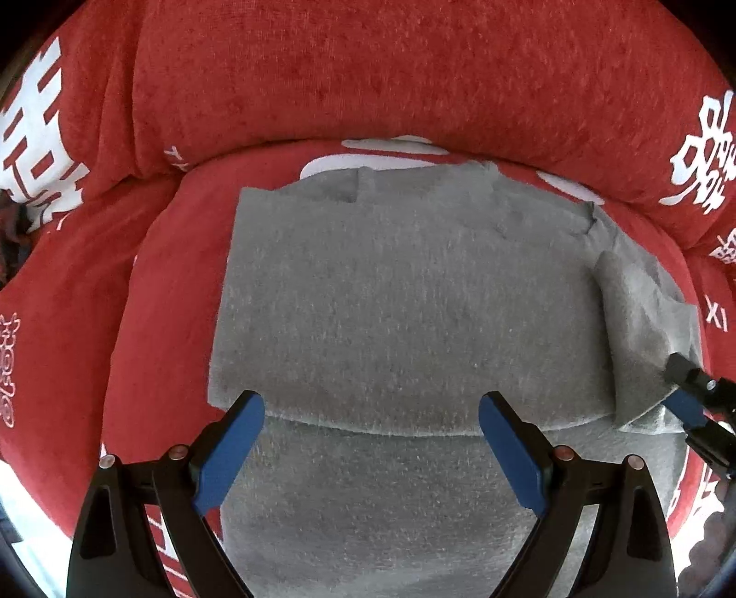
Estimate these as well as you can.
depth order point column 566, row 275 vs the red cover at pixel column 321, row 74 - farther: point column 566, row 275
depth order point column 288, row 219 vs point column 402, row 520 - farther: point column 288, row 219
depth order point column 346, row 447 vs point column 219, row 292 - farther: point column 219, row 292
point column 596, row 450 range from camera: 5.2 inches
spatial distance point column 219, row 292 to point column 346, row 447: 5.1 inches
